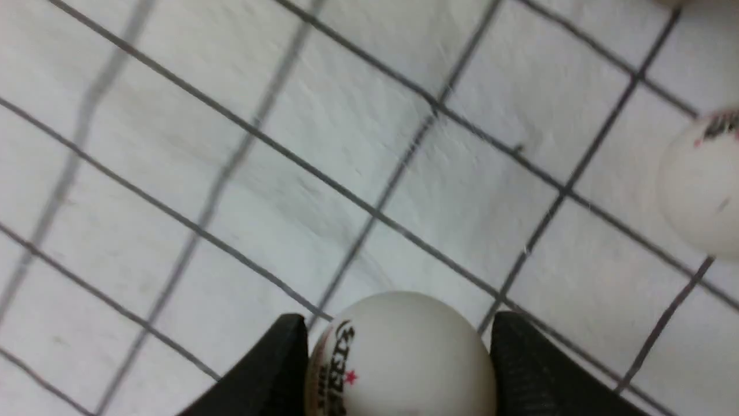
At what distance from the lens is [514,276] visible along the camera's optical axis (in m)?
0.171

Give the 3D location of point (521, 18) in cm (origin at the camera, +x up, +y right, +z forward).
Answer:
(5.8, 4.6, 16.2)

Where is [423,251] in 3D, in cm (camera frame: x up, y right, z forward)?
(-1.4, 1.8, 17.3)

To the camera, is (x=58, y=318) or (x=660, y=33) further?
(x=58, y=318)

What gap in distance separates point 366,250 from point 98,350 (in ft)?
0.335

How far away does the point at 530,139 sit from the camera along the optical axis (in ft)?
0.546

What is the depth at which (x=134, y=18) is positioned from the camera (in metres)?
0.174

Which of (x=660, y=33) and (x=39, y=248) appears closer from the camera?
(x=660, y=33)

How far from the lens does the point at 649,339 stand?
16.9cm

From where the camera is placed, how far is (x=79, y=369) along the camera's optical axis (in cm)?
18.9

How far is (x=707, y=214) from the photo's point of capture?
0.135 m

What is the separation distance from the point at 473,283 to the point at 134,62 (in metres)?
0.133

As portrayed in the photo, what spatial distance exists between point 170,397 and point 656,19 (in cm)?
20.1

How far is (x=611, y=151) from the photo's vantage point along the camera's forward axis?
164 mm

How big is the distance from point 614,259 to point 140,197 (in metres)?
0.158

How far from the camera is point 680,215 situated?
0.143 metres

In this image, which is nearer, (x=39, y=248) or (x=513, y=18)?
(x=513, y=18)

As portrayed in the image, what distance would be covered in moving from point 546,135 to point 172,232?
0.128 meters

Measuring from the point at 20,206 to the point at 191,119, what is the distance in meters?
0.069

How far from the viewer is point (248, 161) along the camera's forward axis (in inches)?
6.93

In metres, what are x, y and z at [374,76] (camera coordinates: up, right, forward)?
(0.042, 0.002, 0.169)
